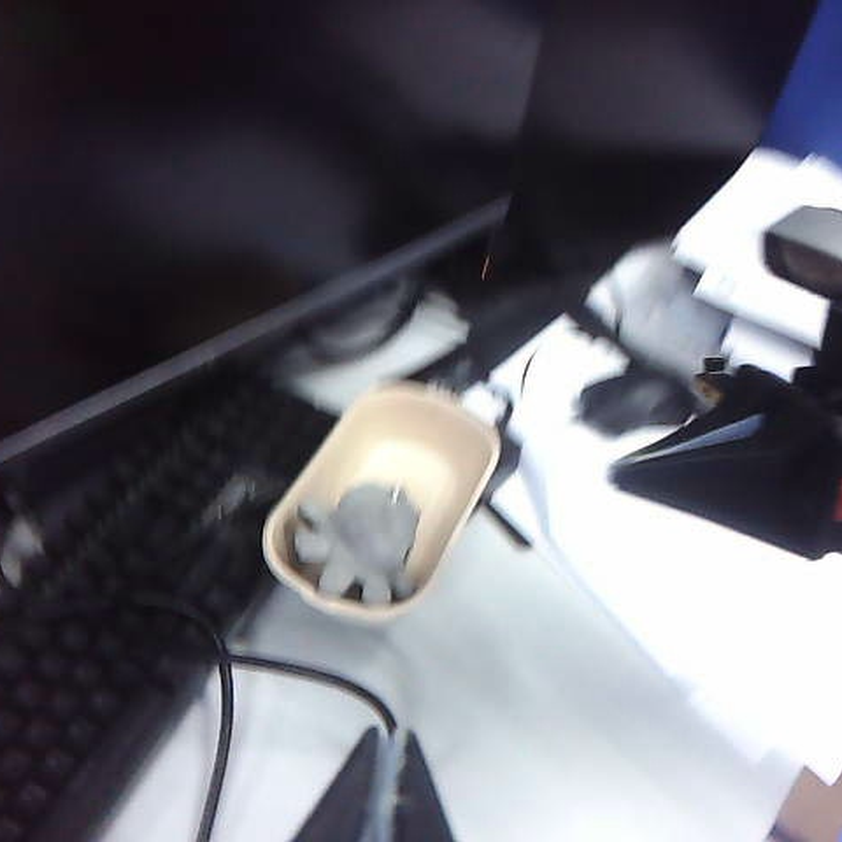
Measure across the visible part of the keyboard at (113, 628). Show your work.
True size ≈ 13.2 cm
Opposite edges: (25, 565), (198, 690)
Apparent size = sqrt((198 - 25)^2 + (690 - 565)^2) = 213 px
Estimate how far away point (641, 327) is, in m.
0.797
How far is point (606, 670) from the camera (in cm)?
56.4
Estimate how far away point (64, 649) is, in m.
0.469
